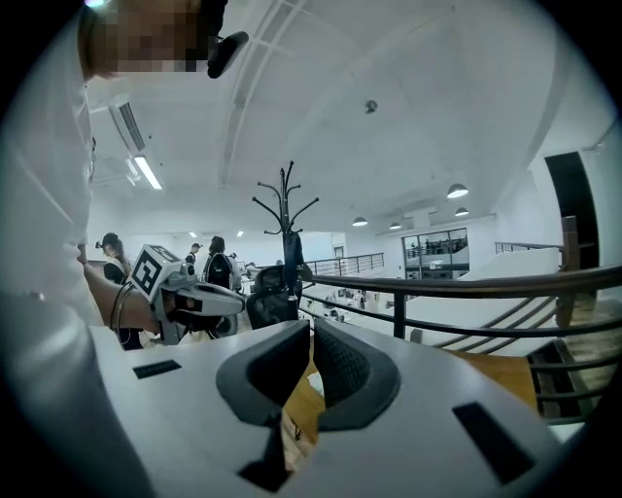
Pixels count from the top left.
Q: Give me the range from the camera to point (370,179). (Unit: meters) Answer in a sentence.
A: The range from the camera to point (370,179) is 4.035 m.
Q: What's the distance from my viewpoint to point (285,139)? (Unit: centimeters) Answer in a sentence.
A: Point (285,139) appears at a camera distance of 258.5 cm.
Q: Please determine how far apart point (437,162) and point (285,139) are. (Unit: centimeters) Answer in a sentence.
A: Going straight from point (437,162) to point (285,139) covers 374.6 cm.
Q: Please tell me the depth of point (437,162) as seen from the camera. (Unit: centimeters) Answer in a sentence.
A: From the lens, point (437,162) is about 274.6 cm away.
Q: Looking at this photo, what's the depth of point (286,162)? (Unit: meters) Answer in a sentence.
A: Looking through the camera, point (286,162) is about 3.321 m away.
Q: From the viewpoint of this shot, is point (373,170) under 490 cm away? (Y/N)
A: Y.
